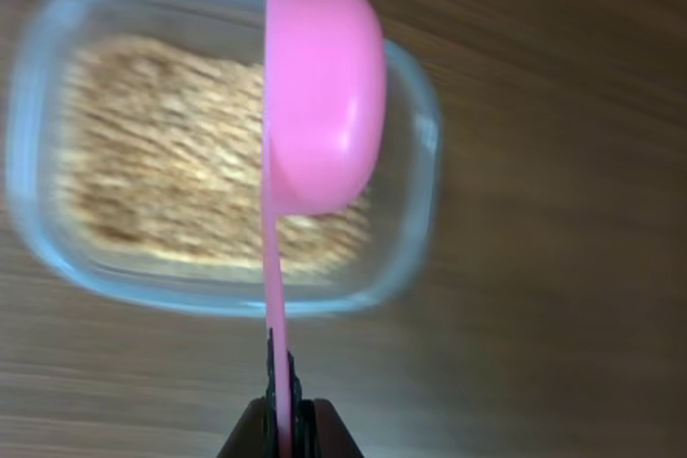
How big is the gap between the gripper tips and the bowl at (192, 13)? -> 15.6 cm.
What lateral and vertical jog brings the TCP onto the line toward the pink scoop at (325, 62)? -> Right 0.7 cm; up 6.1 cm.
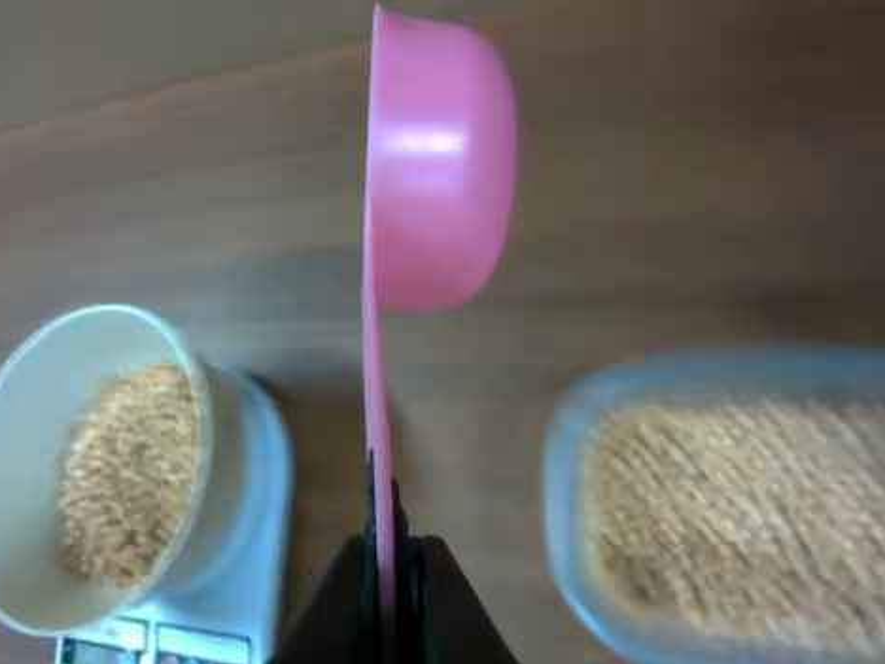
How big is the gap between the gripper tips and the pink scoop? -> 7.8 cm.
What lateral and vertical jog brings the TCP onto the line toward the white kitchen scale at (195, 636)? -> Left 11.6 cm; down 22.7 cm.
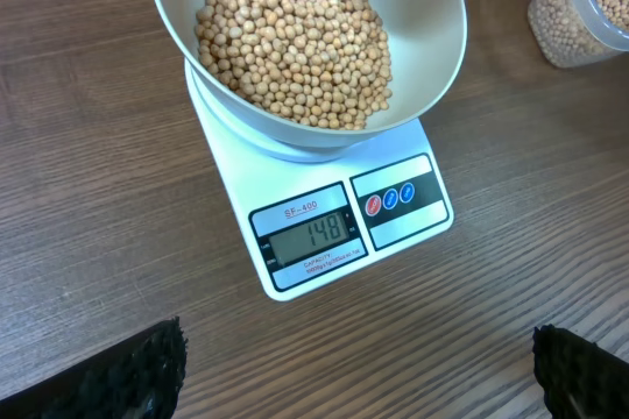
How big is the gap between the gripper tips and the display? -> 16.5 cm.
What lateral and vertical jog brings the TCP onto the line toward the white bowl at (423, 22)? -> Right 3.6 cm; up 7.4 cm.
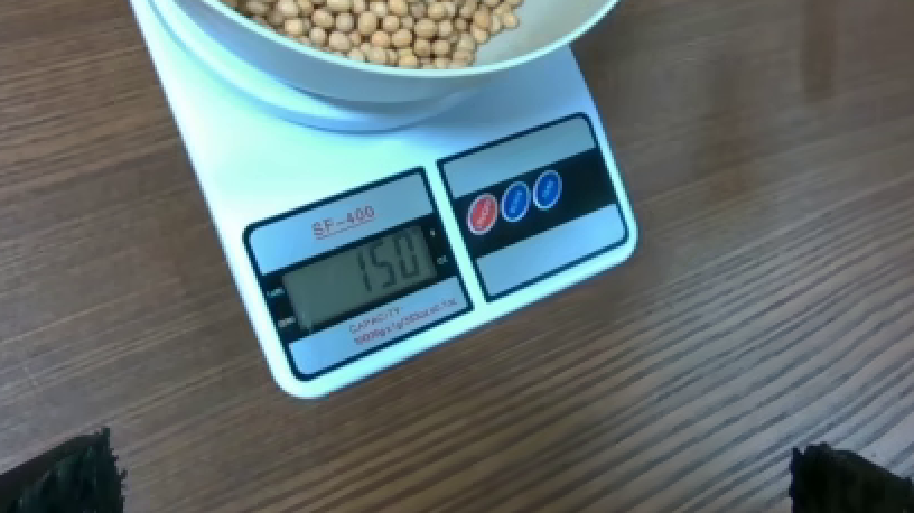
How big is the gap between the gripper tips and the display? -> 16.6 cm.
